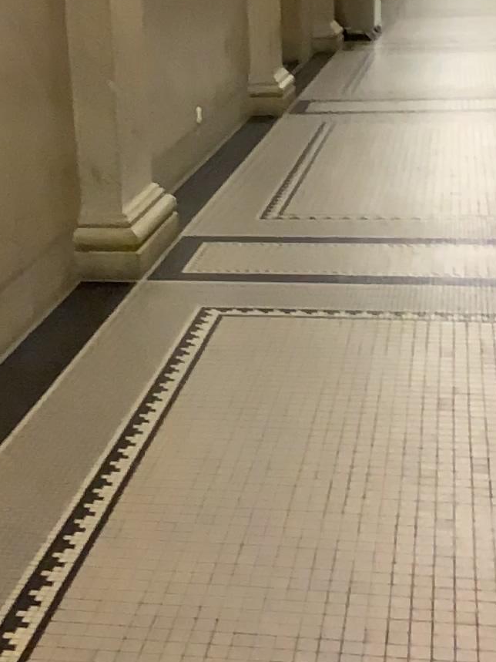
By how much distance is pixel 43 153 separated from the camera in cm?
464

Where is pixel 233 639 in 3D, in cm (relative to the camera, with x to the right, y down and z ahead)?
(-3, 62, 254)

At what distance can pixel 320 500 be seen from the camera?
3.11m

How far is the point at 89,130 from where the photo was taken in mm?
4837

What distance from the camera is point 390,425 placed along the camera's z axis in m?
3.53

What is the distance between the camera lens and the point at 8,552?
2.90m

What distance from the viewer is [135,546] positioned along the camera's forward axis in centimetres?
292

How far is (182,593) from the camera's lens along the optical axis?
2718 mm

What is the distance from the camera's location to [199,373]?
3980mm

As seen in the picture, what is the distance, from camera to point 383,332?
4268 millimetres
